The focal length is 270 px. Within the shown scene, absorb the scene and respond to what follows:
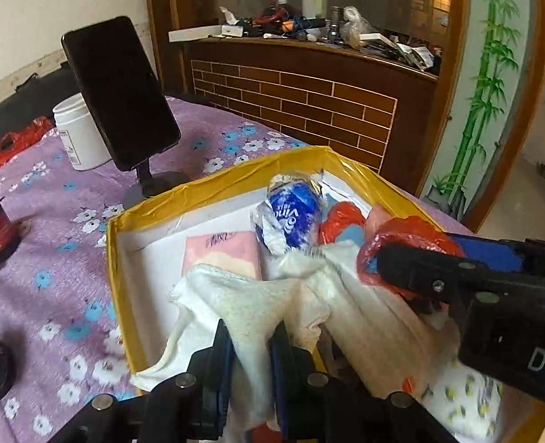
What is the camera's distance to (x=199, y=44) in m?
1.036

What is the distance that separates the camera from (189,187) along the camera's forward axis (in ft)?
0.748

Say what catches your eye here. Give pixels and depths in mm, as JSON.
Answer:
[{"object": "pink tissue pack", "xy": [221, 250], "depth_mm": 190}, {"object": "white cloth", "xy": [248, 308], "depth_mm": 109}, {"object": "stand", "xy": [146, 181], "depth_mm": 290}, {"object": "yellow box", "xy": [226, 179], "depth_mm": 242}, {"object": "blue-white bag", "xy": [288, 219], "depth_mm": 213}, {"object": "red bag", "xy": [408, 234], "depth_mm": 119}]

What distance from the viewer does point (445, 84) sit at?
1.911 ft

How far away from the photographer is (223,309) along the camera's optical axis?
0.361 feet

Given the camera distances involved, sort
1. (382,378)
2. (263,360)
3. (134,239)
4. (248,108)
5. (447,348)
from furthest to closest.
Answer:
(248,108), (134,239), (447,348), (382,378), (263,360)

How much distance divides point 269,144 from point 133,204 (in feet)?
0.586

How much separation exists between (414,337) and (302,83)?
2.938 ft

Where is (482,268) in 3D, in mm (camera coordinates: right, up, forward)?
(67, -12, 67)

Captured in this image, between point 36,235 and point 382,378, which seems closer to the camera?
point 382,378

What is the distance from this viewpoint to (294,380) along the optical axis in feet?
0.243

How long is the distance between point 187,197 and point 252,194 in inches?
2.48

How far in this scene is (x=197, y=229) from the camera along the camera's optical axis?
241mm

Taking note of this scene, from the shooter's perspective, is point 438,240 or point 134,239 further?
point 134,239

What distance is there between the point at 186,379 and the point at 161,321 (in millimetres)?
119

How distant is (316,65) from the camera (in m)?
0.774

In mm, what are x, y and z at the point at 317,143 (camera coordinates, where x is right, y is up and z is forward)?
(164, 286, 959)

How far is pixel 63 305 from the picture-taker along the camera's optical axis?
0.174 m
